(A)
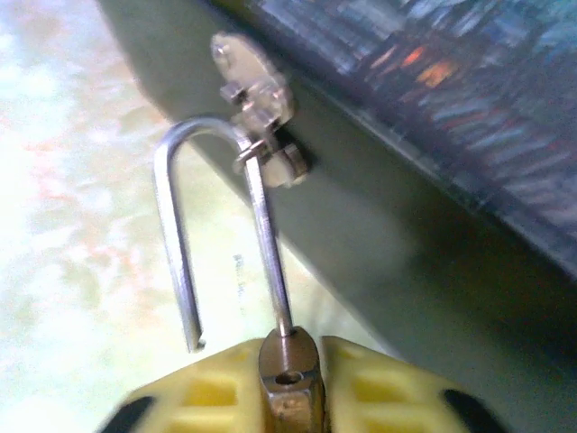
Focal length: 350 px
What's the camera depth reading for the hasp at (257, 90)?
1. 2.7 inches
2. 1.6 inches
1
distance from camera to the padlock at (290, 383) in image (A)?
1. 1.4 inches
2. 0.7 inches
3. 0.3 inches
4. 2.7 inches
4
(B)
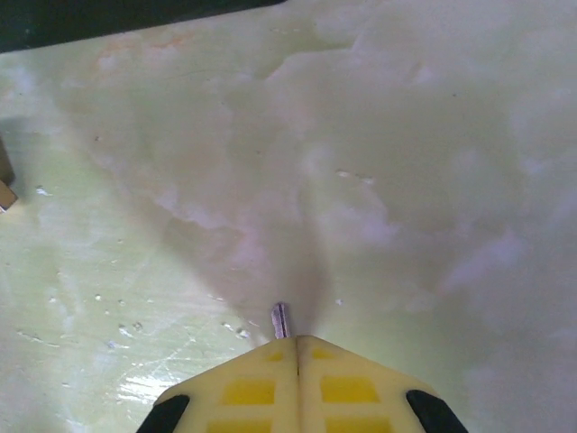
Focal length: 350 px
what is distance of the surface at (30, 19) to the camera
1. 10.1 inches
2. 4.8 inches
2
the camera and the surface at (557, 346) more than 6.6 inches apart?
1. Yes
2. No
2
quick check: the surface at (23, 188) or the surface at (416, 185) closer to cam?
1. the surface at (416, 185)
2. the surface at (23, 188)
1
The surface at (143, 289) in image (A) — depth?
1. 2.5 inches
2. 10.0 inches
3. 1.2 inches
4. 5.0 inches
4
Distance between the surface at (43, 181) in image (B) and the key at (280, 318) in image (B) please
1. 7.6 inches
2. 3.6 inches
2
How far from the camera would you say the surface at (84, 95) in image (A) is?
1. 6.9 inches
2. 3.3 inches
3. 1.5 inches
1
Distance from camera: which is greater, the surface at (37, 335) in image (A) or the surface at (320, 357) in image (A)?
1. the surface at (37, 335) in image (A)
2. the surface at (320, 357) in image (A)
1
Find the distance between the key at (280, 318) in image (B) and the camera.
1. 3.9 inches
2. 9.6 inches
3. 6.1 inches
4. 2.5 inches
1
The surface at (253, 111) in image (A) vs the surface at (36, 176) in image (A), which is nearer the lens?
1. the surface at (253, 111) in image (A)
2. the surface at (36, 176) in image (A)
1
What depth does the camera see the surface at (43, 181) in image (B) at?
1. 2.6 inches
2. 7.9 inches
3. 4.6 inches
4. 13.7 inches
3
